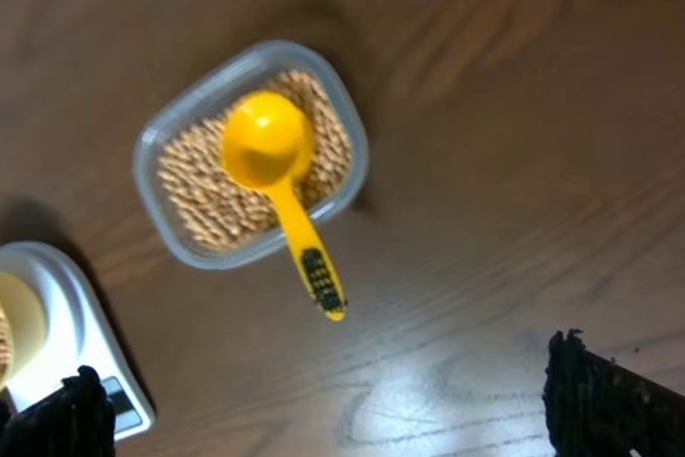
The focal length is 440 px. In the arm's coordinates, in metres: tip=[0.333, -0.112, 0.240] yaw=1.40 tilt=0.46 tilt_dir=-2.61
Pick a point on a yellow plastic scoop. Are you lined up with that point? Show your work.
Yellow plastic scoop: pixel (269, 136)
Where the gripper would land: (412, 260)
Error right in the picture ≈ -0.095 m
Error up in the picture ≈ 0.089 m
Picture right, in the arm's axes = (cos(yaw), sin(yaw)) = (cos(1.40), sin(1.40)) = (0.170, 0.985)
Picture up, in the arm's axes = (-sin(yaw), cos(yaw)) = (-0.985, 0.170)
Move = error right · picture right + error up · picture up = -0.095 · (0.170, 0.985) + 0.089 · (-0.985, 0.170) = (-0.104, -0.078) m
Target = tip + move = (0.333, -0.112) + (-0.104, -0.078) = (0.229, -0.190) m
Distance to move = √((-0.104)² + (-0.078)²) = 0.130 m
Lined up (within 0.02 m)? 0.130 ≥ 0.02, so no
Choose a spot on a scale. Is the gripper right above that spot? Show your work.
Scale: pixel (80, 344)
Where the gripper would land: (412, 260)
Error right in the picture ≈ -0.301 m
Error up in the picture ≈ -0.090 m
Picture right, in the arm's axes = (cos(yaw), sin(yaw)) = (cos(1.40), sin(1.40)) = (0.170, 0.985)
Picture up, in the arm's axes = (-sin(yaw), cos(yaw)) = (-0.985, 0.170)
Move = error right · picture right + error up · picture up = -0.301 · (0.170, 0.985) + (-0.090) · (-0.985, 0.170) = (0.037, -0.312) m
Target = tip + move = (0.333, -0.112) + (0.037, -0.312) = (0.370, -0.424) m
Distance to move = √(0.037² + (-0.312)²) = 0.314 m
Lined up (within 0.02 m)? 0.314 ≥ 0.02, so no
